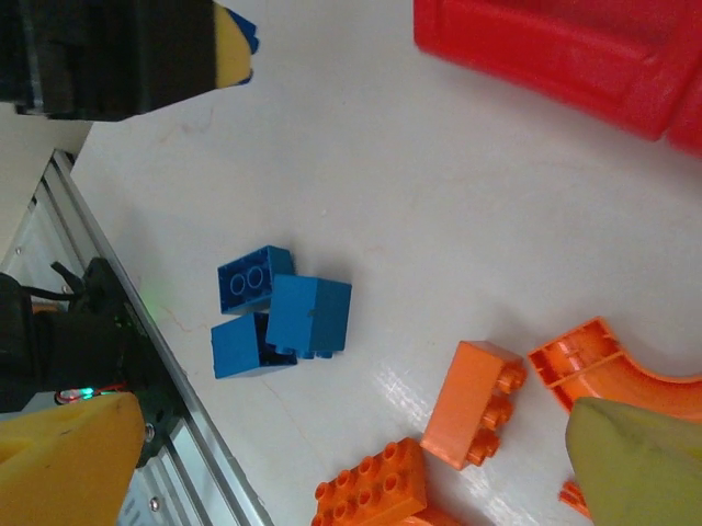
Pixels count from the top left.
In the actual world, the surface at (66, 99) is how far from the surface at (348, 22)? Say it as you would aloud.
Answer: twenty centimetres
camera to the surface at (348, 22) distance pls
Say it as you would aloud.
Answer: twenty-eight centimetres
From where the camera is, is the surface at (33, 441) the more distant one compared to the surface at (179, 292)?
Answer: nope
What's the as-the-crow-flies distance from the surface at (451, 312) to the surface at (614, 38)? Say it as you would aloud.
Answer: thirteen centimetres
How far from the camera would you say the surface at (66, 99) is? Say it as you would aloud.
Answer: fifteen centimetres
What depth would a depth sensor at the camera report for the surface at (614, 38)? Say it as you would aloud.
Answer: fifteen centimetres
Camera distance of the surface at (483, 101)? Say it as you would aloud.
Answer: twenty-two centimetres
